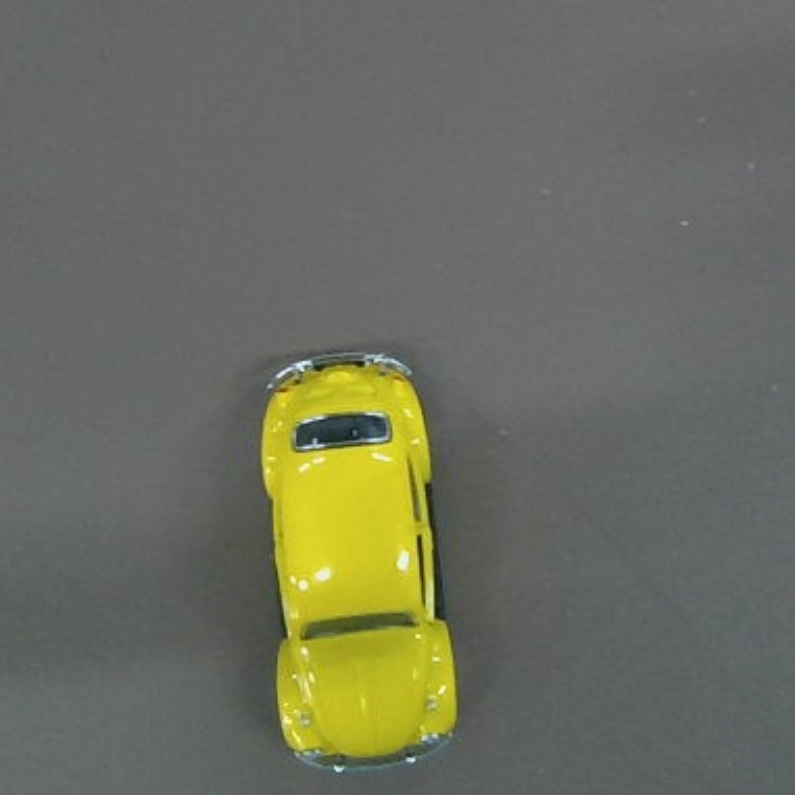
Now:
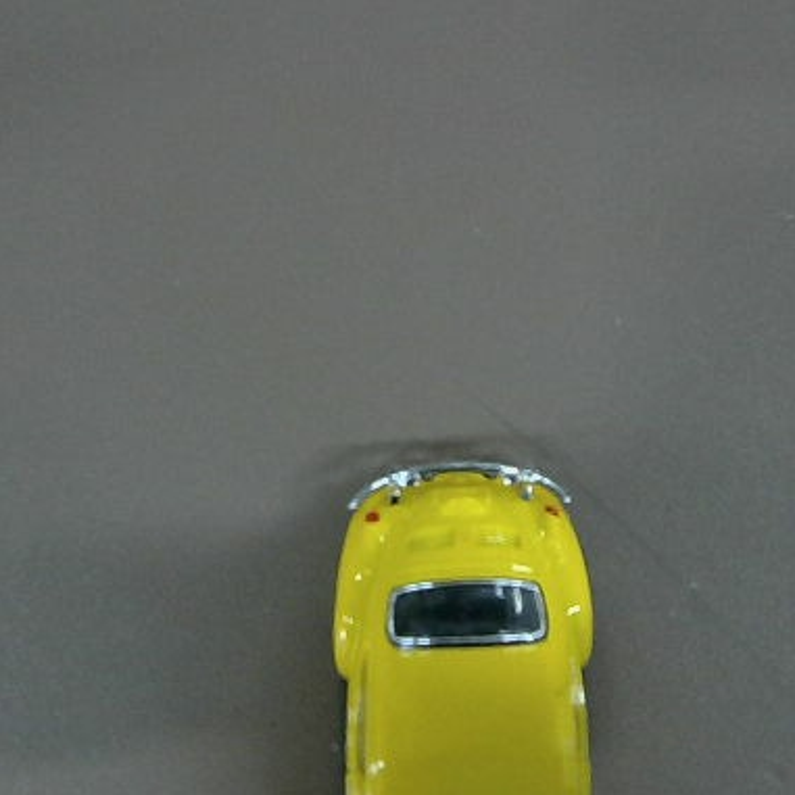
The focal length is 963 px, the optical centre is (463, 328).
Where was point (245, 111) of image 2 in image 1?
[185, 144]
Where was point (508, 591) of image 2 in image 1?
[367, 418]
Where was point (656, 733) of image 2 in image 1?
[486, 534]
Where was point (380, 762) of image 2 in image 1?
[290, 525]
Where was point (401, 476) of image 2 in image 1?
[301, 364]
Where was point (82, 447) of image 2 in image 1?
[86, 371]
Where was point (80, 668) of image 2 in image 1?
[91, 520]
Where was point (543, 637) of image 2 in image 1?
[388, 440]
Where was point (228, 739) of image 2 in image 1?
[195, 560]
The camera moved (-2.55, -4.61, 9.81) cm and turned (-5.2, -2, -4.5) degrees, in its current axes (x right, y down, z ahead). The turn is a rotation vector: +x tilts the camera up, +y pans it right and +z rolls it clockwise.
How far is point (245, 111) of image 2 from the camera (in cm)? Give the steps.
Match in image 1: (185, 144)
Lens distortion: small
With the camera's turn undone = (185, 144) rotated by (5.2, 2, 4.5) degrees = (234, 33)
Disparity in y = 33 - 111 = -78 px
Pixels from centre = 33 - 328 = -295 px
Depth = (focal length · move down - pixels from centre · move ahead) / disparity = (963 · (-4.61) - (-295) · 9.81) / (-78) = (-4439.43 - (-2893.95)) / (-78) = -1545.48 / (-78) = 19.8 cm
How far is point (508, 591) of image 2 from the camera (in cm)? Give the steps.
Match in image 1: (367, 418)
Lens distortion: small
With the camera's turn undone = (367, 418) rotated by (5.2, 2, 4.5) degrees = (398, 324)
Disparity in y = 324 - 591 = -267 px
Pixels from centre = 324 - 328 = -4 px
Depth = (focal length · move down - pixels from centre · move ahead) / disparity = (963 · (-4.61) - (-4) · 9.81) / (-267) = (-4439.43 - (-39.24)) / (-267) = -4400.19 / (-267) = 16.5 cm
